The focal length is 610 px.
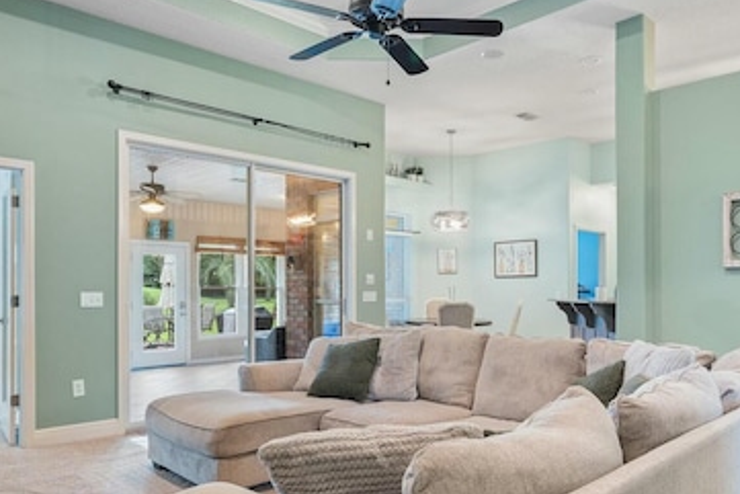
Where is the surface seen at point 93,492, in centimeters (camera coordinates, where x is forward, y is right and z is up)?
(328, -149, -134)

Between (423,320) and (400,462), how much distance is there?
266 inches

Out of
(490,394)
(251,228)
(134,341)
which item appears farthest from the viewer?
(134,341)

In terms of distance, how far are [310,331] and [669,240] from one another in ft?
11.9

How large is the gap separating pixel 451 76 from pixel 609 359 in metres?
3.71

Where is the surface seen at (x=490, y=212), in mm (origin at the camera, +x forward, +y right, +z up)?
(9144, 1838, 503)

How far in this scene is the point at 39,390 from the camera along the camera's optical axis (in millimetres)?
4367

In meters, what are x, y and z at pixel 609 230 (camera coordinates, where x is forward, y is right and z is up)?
(9.11, 3.66, 0.23)

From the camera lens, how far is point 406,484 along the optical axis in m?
1.05

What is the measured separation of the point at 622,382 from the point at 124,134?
4072mm

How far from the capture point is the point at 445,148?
8.98 metres

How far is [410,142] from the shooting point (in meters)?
8.69

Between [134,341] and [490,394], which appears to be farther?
[134,341]

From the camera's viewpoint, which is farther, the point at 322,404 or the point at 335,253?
the point at 335,253

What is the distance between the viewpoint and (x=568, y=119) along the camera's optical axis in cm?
738

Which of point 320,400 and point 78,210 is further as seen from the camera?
point 78,210

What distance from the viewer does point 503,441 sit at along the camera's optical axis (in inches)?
46.5

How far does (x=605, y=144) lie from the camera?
8527 millimetres

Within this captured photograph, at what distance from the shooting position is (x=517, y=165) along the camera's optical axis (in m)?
8.83

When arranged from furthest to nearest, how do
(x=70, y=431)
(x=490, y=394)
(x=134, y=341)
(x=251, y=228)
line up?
(x=134, y=341) > (x=251, y=228) > (x=70, y=431) > (x=490, y=394)

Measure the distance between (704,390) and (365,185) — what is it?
195 inches

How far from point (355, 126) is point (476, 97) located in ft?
4.33

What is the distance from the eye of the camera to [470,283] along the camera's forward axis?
9.30 metres
